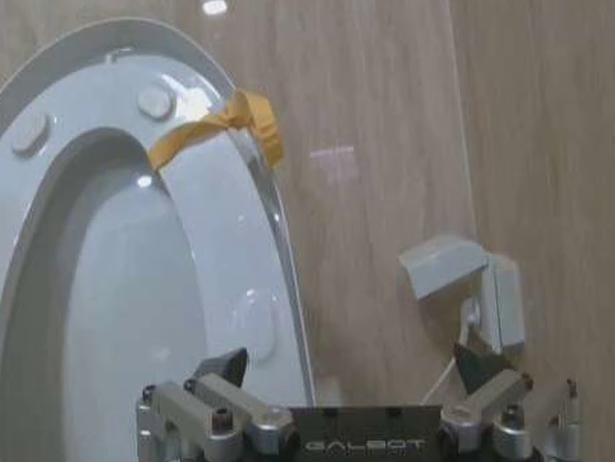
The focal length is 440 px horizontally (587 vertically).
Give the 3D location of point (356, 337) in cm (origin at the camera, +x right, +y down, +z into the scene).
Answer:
(8.3, 13.1, 71.0)

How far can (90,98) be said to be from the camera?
18.26 inches

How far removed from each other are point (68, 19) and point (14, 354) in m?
0.49

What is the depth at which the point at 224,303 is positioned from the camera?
1.288ft

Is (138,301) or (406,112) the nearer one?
(138,301)

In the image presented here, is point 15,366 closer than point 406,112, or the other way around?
point 15,366

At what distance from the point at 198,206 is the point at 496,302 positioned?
41.8 cm

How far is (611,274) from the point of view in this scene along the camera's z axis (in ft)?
1.41

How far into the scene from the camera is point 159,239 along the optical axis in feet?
1.56

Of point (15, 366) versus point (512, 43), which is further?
point (512, 43)

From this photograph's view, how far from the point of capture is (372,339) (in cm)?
70.8

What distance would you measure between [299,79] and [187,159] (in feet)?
1.12

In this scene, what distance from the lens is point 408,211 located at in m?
0.71

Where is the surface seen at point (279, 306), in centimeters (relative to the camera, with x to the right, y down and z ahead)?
(-2.4, 4.9, 38.2)

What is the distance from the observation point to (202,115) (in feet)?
1.45

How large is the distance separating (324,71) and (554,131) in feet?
1.20

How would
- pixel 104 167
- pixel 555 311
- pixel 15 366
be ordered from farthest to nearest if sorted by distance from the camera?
pixel 555 311
pixel 104 167
pixel 15 366

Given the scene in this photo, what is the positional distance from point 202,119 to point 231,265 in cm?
11.8

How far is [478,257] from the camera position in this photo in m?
0.57

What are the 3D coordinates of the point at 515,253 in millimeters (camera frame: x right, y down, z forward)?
(322, 25, 645)

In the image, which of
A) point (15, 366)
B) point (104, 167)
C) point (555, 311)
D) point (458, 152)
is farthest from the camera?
point (458, 152)

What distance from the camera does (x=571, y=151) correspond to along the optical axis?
0.47 meters

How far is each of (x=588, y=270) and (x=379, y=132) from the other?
0.35m
